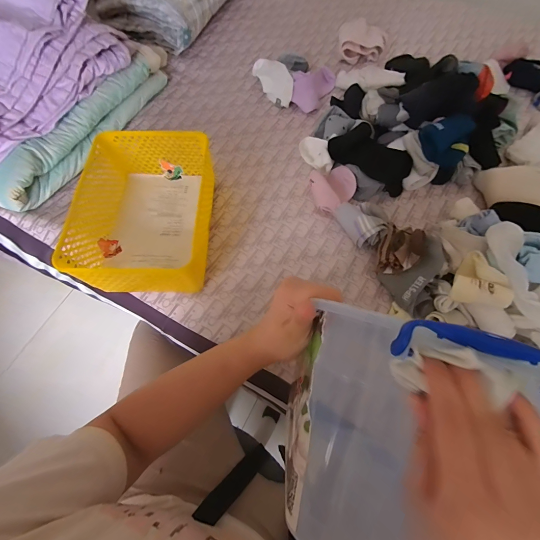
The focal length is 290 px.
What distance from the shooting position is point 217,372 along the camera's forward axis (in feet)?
1.008

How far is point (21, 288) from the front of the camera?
1059 millimetres

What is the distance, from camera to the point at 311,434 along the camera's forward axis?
8.68 inches

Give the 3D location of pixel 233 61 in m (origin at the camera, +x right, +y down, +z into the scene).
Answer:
(-0.095, -0.539, 0.740)

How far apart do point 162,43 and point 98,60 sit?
229 millimetres

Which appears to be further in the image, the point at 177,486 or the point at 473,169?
the point at 473,169

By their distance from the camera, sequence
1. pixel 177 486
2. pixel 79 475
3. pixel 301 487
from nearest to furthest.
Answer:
1. pixel 301 487
2. pixel 79 475
3. pixel 177 486

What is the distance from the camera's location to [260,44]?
2.485 ft

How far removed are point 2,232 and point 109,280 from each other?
343 millimetres

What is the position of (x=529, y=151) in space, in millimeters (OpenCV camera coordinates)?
(539, -247, 596)

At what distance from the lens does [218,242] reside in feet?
1.834

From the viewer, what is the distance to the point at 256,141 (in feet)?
2.124

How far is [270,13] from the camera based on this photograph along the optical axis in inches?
31.25

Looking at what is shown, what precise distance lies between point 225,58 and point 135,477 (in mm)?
893

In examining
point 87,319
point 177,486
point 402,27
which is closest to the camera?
point 177,486

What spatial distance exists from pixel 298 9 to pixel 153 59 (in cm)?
43.9

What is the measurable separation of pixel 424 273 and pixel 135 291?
0.494m

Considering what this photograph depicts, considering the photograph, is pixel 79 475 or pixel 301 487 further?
pixel 79 475

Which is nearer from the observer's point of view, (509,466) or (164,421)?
(509,466)

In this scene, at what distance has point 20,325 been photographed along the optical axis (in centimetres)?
100.4

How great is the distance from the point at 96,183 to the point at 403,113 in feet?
1.884

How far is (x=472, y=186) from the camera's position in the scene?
581 mm

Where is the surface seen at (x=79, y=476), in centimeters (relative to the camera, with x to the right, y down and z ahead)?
(-17.3, 18.7, 26.0)
